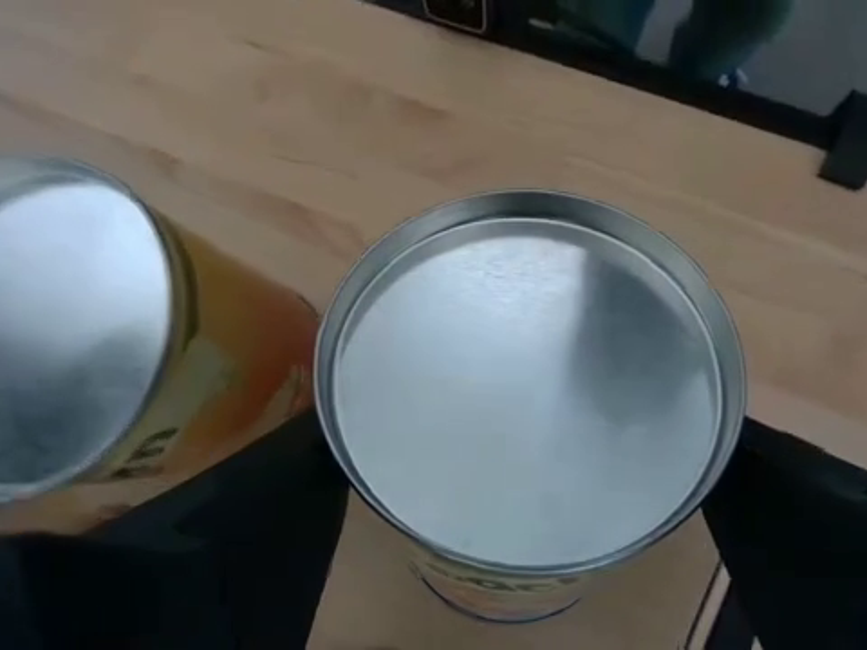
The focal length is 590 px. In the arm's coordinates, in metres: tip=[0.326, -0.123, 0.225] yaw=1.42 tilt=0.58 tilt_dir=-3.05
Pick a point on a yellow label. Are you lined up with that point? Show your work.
Yellow label: pixel (201, 372)
Where the gripper would land: (535, 432)
Offset right in the picture ≈ -0.073 m
Offset up in the picture ≈ 0.014 m
Picture right, in the arm's axes = (cos(yaw), sin(yaw)) = (cos(1.42), sin(1.42)) = (0.150, 0.989)
Picture up, in the arm's axes = (-sin(yaw), cos(yaw)) = (-0.989, 0.150)
Move = offset right × picture right + offset up × picture up = -0.073 × (0.150, 0.989) + 0.014 × (-0.989, 0.150) = (-0.025, -0.070) m
Goal = tip + move = (0.326, -0.123) + (-0.025, -0.070) = (0.301, -0.193) m
Length of the move = √((-0.025)² + (-0.070)²) = 0.074 m
Lined up (within 0.02 m)? 0.074 ≥ 0.02, so no
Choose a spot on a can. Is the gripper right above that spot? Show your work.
Can: pixel (531, 369)
Where the gripper would land: (535, 432)
Offset right in the picture ≈ 0.001 m
Offset up in the picture ≈ 0.009 m
Picture right, in the arm's axes = (cos(yaw), sin(yaw)) = (cos(1.42), sin(1.42)) = (0.150, 0.989)
Picture up, in the arm's axes = (-sin(yaw), cos(yaw)) = (-0.989, 0.150)
Move = offset right × picture right + offset up × picture up = 0.001 × (0.150, 0.989) + 0.009 × (-0.989, 0.150) = (-0.009, 0.002) m
Goal = tip + move = (0.326, -0.123) + (-0.009, 0.002) = (0.317, -0.121) m
Length of the move = √((-0.009)² + 0.002²) = 0.009 m
Lined up (within 0.02 m)? 0.009 < 0.02, so yes
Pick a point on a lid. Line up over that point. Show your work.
Lid: pixel (33, 271)
Where the gripper would land: (535, 432)
Offset right in the picture ≈ -0.106 m
Offset up in the picture ≈ 0.034 m
Picture right, in the arm's axes = (cos(yaw), sin(yaw)) = (cos(1.42), sin(1.42)) = (0.150, 0.989)
Picture up, in the arm's axes = (-sin(yaw), cos(yaw)) = (-0.989, 0.150)
Move = offset right × picture right + offset up × picture up = -0.106 × (0.150, 0.989) + 0.034 × (-0.989, 0.150) = (-0.050, -0.100) m
Goal = tip + move = (0.326, -0.123) + (-0.050, -0.100) = (0.276, -0.223) m
Length of the move = √((-0.050)² + (-0.100)²) = 0.112 m
Lined up before the move (within 0.02 m)? 0.112 ≥ 0.02, so no
